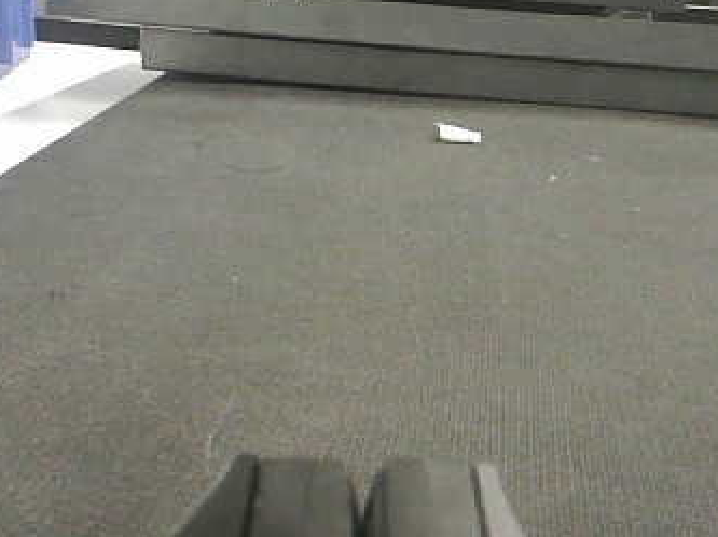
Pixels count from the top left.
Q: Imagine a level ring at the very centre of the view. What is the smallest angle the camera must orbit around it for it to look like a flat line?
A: 21°
